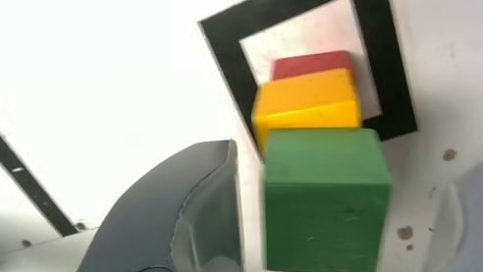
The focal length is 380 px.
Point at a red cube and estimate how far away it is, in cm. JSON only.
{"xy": [309, 65], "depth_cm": 20.6}
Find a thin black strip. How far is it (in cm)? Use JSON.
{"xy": [0, 155], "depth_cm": 28.7}
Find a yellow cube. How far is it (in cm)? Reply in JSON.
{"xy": [305, 102], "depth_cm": 15.2}
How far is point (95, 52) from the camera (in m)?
0.23
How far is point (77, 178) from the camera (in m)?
0.29
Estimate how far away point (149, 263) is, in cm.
7.5
